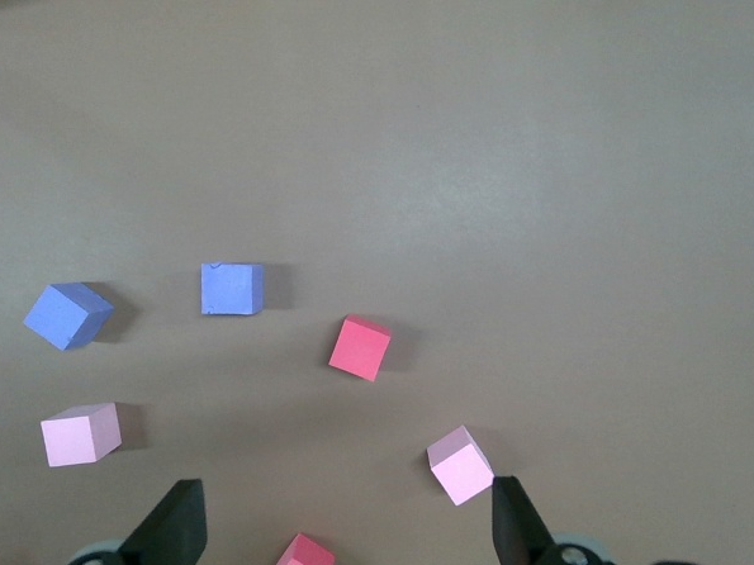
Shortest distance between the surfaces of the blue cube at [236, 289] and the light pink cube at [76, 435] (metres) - 0.191 meters
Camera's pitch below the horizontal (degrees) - 87°
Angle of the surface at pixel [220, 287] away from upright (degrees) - 89°
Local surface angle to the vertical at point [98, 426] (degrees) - 0°
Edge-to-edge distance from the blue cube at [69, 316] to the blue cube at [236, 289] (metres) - 0.129 meters
